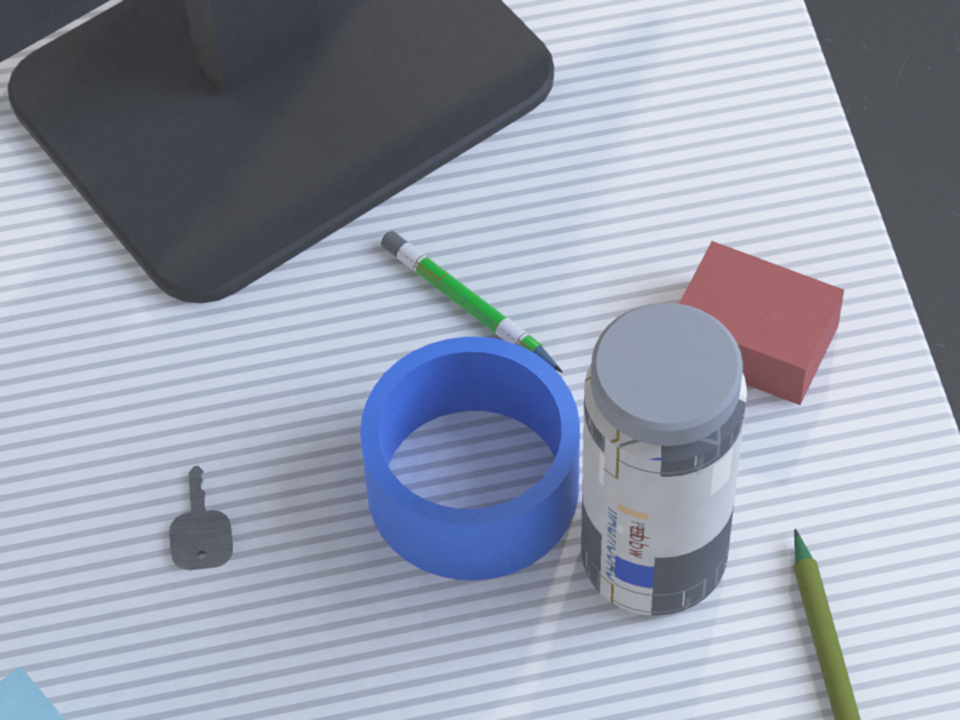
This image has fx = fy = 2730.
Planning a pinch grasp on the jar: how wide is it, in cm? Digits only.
6.0
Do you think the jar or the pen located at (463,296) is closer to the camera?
jar
